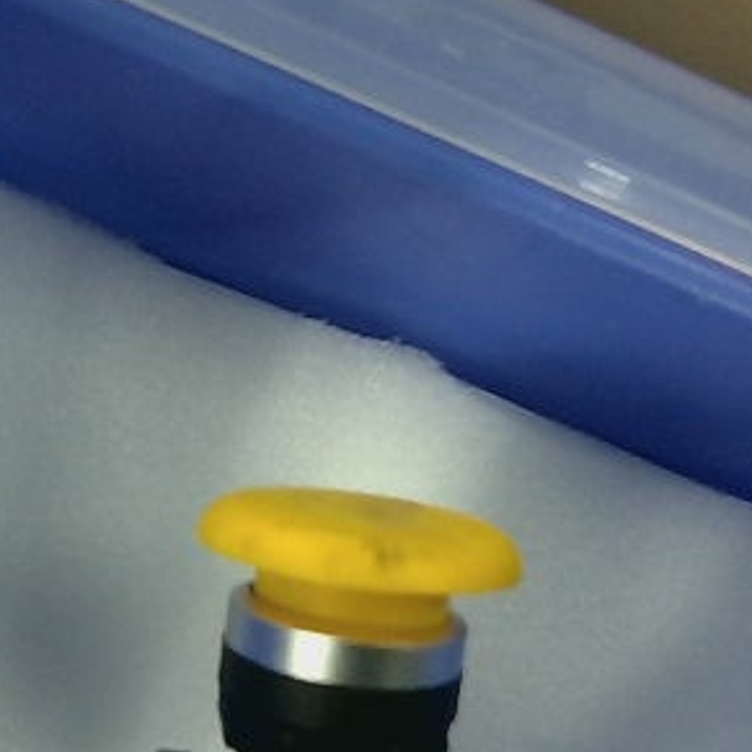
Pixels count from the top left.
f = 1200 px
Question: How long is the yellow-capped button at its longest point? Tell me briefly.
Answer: around 3.9 cm

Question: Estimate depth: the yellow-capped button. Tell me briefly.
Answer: About 14.6 cm.

